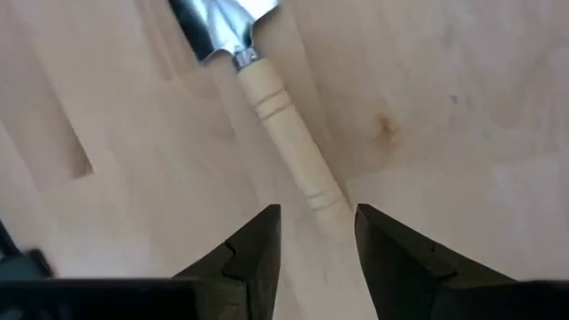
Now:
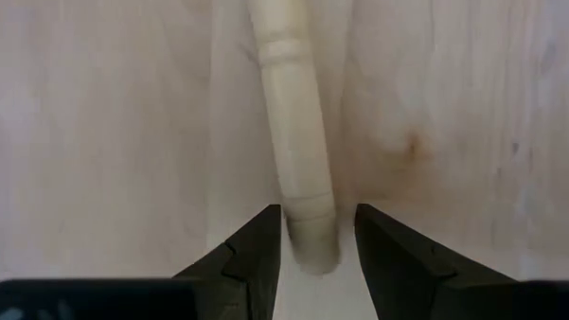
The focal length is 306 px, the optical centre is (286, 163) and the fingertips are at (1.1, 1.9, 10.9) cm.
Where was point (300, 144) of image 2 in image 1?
[305, 163]
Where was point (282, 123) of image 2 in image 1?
[288, 153]
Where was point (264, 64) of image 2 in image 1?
[263, 118]
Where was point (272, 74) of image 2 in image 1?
[270, 121]
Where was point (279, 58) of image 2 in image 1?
[271, 112]
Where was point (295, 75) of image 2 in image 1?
[285, 118]
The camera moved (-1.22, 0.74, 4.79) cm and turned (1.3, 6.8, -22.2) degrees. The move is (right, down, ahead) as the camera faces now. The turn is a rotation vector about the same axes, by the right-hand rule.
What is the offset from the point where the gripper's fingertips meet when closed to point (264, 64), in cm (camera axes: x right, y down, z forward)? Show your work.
In image 1: (263, 118)
Lens distortion: small
With the camera's turn undone = (263, 118) rotated by (-1.3, -6.8, 22.2) degrees = (245, 112)
Shift in y = 112 - 64 = 48 px
Pixels from centre = 112 - 163 = -51 px
Depth = (focal length × move down - pixels from centre × move ahead) / shift = (306 × 0.74 - (-51) × 4.79) / 48 = (226.44 - (-244.29)) / 48 = 470.73 / 48 = 9.8 cm
Right of the camera = (x - centre x) × depth / focal length = (264 - 286) × 9.8 / 306 = -0.7 cm
Down from the camera = (y - centre y) × depth / focal length = (64 - 163) × 9.8 / 306 = -3.2 cm
From the fingertips = (right, down, depth) - fingertips = (-0.7, -3.2, 9.8) - (1.1, 1.9, 10.9) = (-1.8, -5.1, -1.1) cm
Would the fingertips close on that exact spot? no
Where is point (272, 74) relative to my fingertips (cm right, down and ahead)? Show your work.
In image 1: (270, 121)
Lens distortion: small
With the camera's turn undone = (270, 121) rotated by (-1.3, -6.8, 22.2) degrees = (250, 118)
Shift in y = 118 - 74 = 44 px
Pixels from centre = 118 - 163 = -45 px
Depth = (focal length × move down - pixels from centre × move ahead) / shift = (306 × 0.74 - (-45) × 4.79) / 44 = (226.44 - (-215.55)) / 44 = 441.99 / 44 = 10.0 cm
Right of the camera = (x - centre x) × depth / focal length = (272 - 286) × 10.0 / 306 = -0.5 cm
Down from the camera = (y - centre y) × depth / focal length = (74 - 163) × 10.0 / 306 = -2.9 cm
From the fingertips = (right, down, depth) - fingertips = (-0.5, -2.9, 10.0) - (1.1, 1.9, 10.9) = (-1.6, -4.8, -0.9) cm
Would the fingertips close on that exact spot? no
